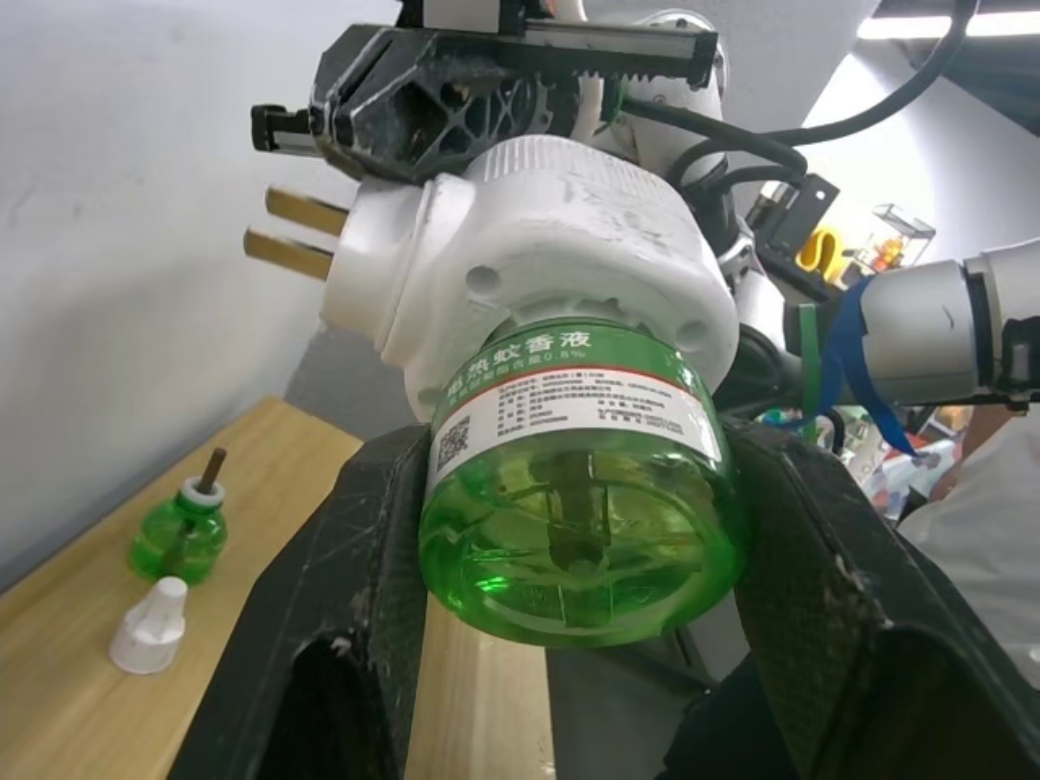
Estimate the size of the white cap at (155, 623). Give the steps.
True span ≈ 4.0 cm
Edges: (131, 672), (178, 579)
Apparent span = sqrt((178 - 131)^2 + (672 - 579)^2) = 104 px
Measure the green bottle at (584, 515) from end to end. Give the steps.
True span ≈ 4.4 cm
Edges: (584, 320), (584, 645)
Apparent span = 645 - 320 = 325 px
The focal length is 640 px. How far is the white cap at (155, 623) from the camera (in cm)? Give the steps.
Depth = focal length * true span / apparent span = 640 * 4.0 / 104 = 24.6 cm
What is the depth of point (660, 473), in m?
0.071
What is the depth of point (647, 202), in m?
0.110
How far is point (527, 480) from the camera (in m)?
0.072
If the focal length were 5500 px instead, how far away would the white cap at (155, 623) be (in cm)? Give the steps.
Depth = focal length * true span / apparent span = 5500 * 4.0 / 104 = 211.5 cm
